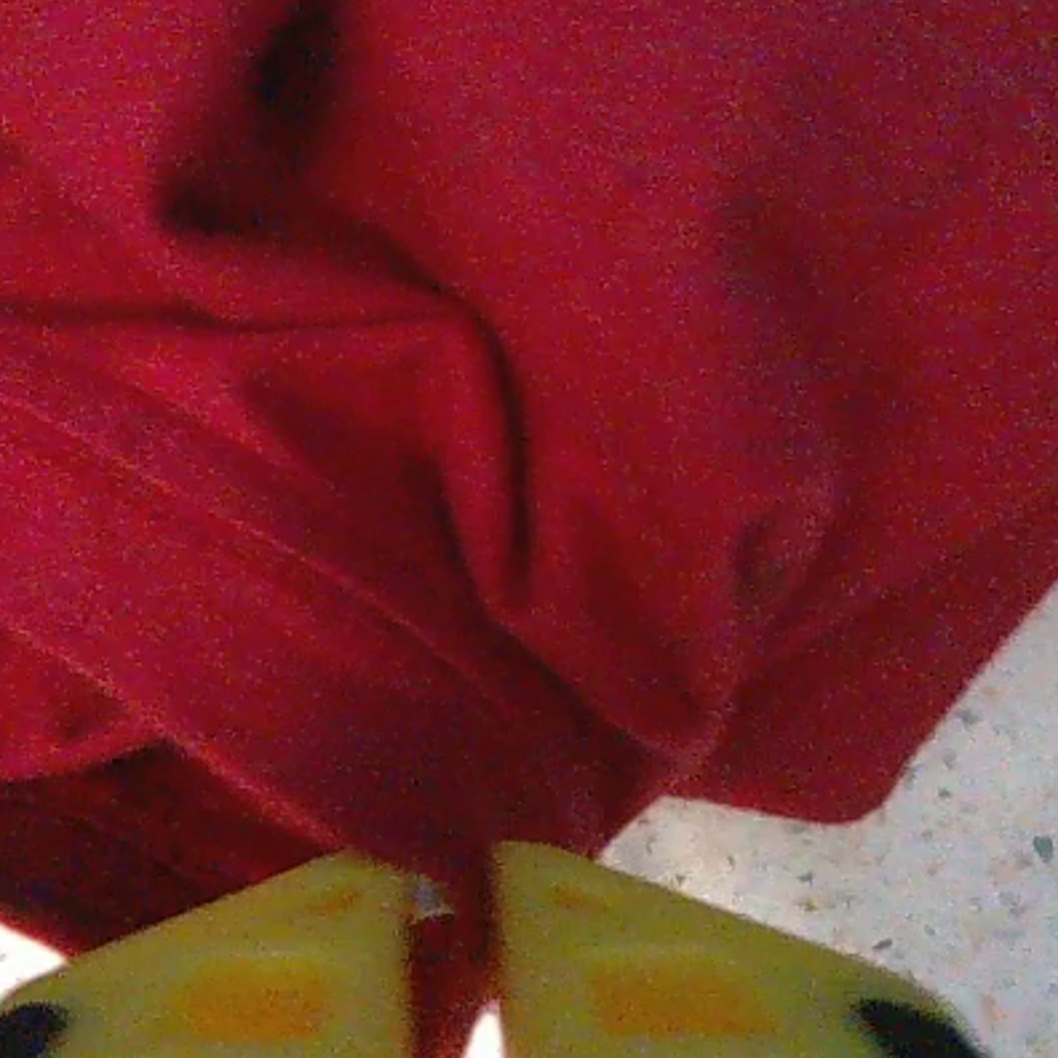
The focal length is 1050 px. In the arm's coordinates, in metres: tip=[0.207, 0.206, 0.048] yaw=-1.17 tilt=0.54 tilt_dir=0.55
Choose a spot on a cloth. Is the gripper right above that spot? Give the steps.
Cloth: at (257, 364)
Where the gripper would land: (453, 893)
Error right in the picture ≈ -0.019 m
Error up in the picture ≈ 0.050 m
Picture right, in the arm's axes = (cos(yaw), sin(yaw)) = (cos(-1.17), sin(-1.17)) = (0.390, -0.921)
Picture up, in the arm's axes = (-sin(yaw), cos(yaw)) = (0.921, 0.390)
Move = error right × picture right + error up × picture up = -0.019 × (0.390, -0.921) + 0.050 × (0.921, 0.390) = (0.039, 0.037) m
Target = tip + move = (0.207, 0.206) + (0.039, 0.037) = (0.246, 0.243) m
Length of the move = √(0.039² + 0.037²) = 0.054 m
Lined up (within 0.02 m)? 0.054 ≥ 0.02, so no
